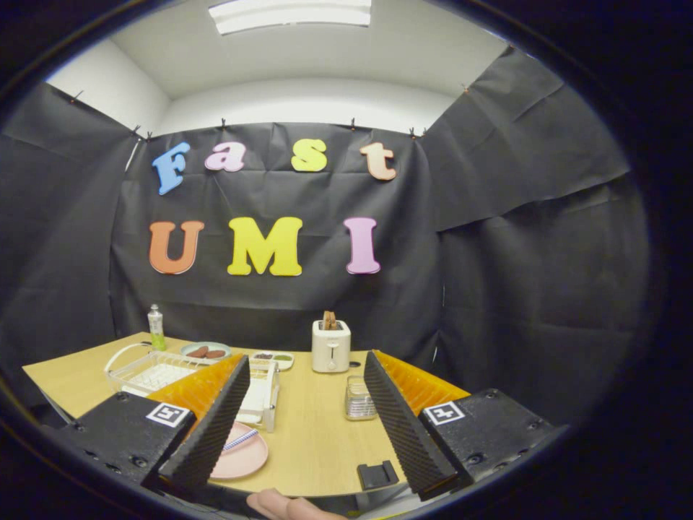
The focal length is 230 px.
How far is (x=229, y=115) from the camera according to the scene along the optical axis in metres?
1.072

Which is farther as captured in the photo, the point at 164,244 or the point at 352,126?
the point at 352,126

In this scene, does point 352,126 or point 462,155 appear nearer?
point 462,155

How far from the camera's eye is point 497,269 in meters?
0.769

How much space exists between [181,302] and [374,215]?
1062mm

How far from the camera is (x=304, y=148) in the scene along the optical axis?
112.8 cm

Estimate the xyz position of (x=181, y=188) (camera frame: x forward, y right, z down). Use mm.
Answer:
(931, -837, -446)

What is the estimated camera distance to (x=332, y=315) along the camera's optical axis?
792 mm

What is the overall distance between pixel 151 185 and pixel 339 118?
1.232 m

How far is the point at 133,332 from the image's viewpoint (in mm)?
757

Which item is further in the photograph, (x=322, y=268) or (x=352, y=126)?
(x=352, y=126)

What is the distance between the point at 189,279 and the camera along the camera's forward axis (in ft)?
2.950

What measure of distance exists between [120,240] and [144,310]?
459mm

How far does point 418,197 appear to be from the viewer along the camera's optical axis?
120.5 cm

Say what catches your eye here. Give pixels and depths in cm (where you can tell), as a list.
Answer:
- small clear glass jar (359,399)
- small dish (281,358)
- pink plate (244,455)
- white dish rack (266,393): 35.1 cm
- pale green plate (206,351): 69.4 cm
- white wire basket (146,372)

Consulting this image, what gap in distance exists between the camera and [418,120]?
1.357m

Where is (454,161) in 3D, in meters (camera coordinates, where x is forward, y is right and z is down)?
(0.994, 0.576, -0.570)

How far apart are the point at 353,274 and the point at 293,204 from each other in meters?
0.475
